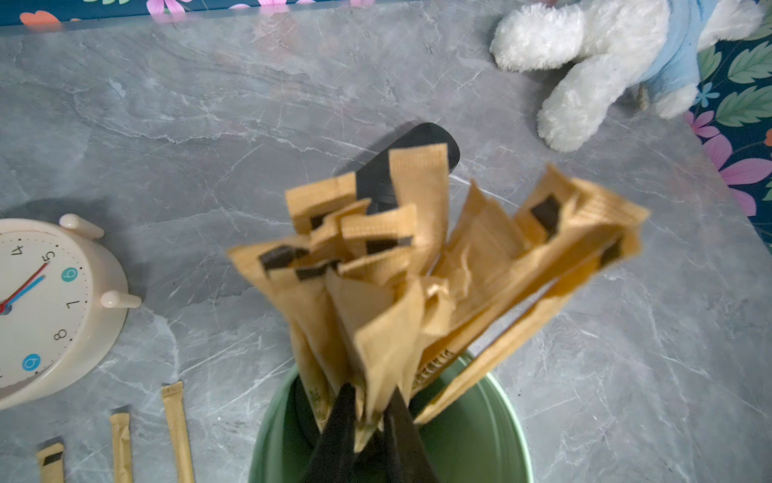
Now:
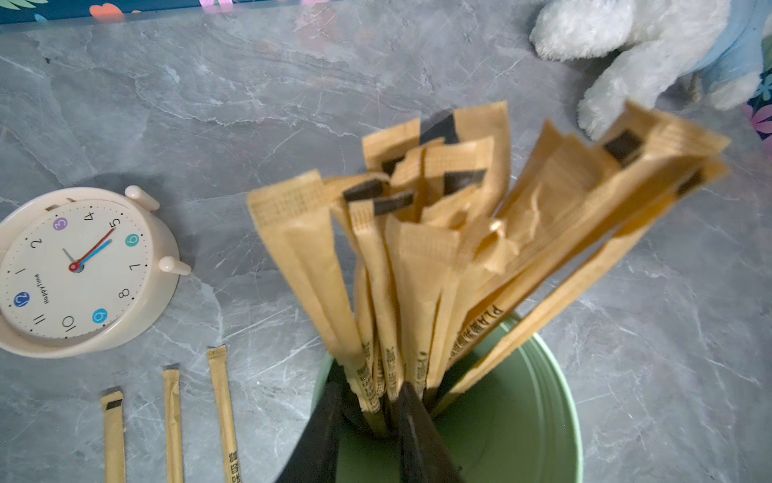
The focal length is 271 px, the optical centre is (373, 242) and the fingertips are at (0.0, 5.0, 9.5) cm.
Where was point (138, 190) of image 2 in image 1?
[76, 219]
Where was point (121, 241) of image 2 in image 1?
[56, 276]
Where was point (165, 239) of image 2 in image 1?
[108, 271]
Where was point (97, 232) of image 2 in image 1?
[27, 268]
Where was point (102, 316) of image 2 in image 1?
[34, 362]
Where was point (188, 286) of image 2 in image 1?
[138, 319]
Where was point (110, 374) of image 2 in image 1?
[48, 424]
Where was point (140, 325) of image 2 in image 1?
[82, 367]
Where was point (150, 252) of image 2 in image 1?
[90, 287]
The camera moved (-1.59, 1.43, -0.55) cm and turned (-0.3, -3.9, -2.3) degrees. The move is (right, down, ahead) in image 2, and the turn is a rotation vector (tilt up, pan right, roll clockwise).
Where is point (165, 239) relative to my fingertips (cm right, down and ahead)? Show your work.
In image 1: (108, 271)
Lens distortion: small
Corrected for the turn = (108, 271) rotated by (0.3, 3.9, 2.3) degrees = (141, 258)
Shift in x = 141 - 165 = -24 px
Pixels from centre = 141 - 373 = -232 px
Depth = (focal length * move right - pixels from centre * move ahead) / shift = (271 * (-1.59) - (-232) * (-0.55)) / (-24) = (-430.89 - 127.6) / (-24) = -558.49 / (-24) = 23.3 cm
Right of the camera = (x - centre x) * depth / focal length = (165 - 373) * 23.3 / 271 = -17.9 cm
Down from the camera = (y - centre y) * depth / focal length = (239 - 242) * 23.3 / 271 = -0.3 cm
From the fingertips = (right, down, depth) - fingertips = (-17.9, -0.3, 23.3) - (0.0, 5.0, 9.5) = (-17.9, -5.3, 13.8) cm
Between the fingers? no
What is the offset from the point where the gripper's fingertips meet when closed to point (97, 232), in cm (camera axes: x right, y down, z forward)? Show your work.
In image 1: (27, 268)
Lens distortion: small
Corrected for the turn = (27, 268) rotated by (0.3, 3.9, 2.3) degrees = (71, 252)
Shift in x = 71 - 97 = -26 px
Pixels from centre = 71 - 373 = -302 px
Depth = (focal length * move right - pixels from centre * move ahead) / shift = (271 * (-1.59) - (-302) * (-0.55)) / (-26) = (-430.89 - 166.1) / (-26) = -596.99 / (-26) = 23.0 cm
Right of the camera: about -23.6 cm
Down from the camera: about -0.8 cm
From the fingertips = (right, down, depth) - fingertips = (-23.6, -0.8, 23.0) - (0.0, 5.0, 9.5) = (-23.6, -5.8, 13.5) cm
Between the fingers? no
